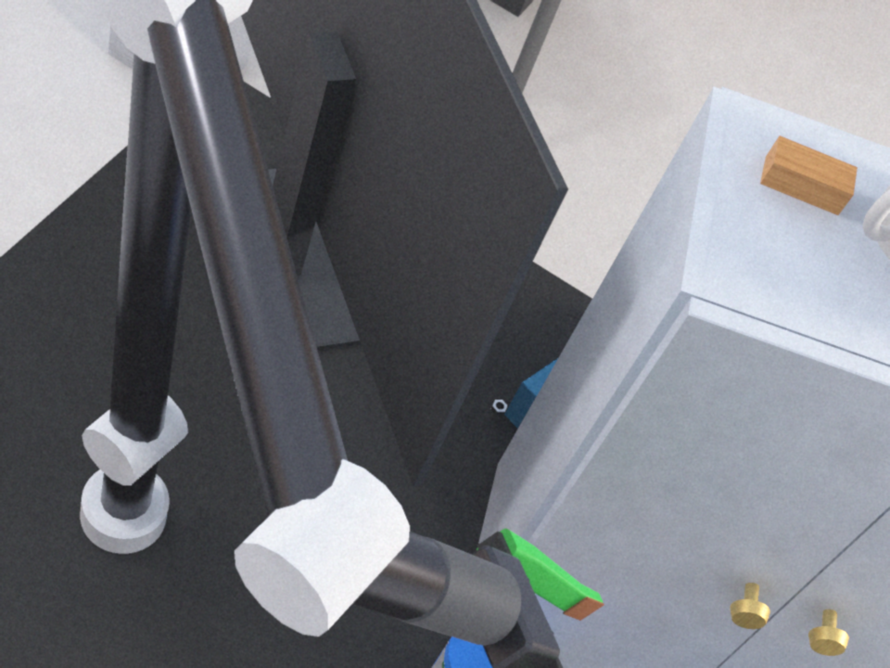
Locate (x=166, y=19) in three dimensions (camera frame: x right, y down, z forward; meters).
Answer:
(-0.139, -0.157, 0.695)

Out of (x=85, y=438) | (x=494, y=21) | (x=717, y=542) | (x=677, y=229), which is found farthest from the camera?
(x=494, y=21)

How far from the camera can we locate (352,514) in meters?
0.607

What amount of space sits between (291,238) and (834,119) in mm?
1721

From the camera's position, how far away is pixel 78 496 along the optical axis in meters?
1.175

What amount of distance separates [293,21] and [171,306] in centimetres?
44.9

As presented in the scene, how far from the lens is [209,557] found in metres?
1.174

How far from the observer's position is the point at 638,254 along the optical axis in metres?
0.963

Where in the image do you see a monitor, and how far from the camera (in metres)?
[404, 191], 1.085 metres

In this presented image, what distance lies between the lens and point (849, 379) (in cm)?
79.9

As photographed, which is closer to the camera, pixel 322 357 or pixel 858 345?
pixel 858 345

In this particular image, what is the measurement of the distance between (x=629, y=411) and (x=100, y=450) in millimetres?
418

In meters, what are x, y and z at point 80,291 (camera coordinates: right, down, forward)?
(-0.339, -0.039, 1.292)

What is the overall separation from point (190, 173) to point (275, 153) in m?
0.786

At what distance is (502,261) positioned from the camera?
3.089ft

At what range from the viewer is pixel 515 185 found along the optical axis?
0.908 metres

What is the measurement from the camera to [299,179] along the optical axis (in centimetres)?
123.6

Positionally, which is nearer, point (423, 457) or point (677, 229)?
point (677, 229)
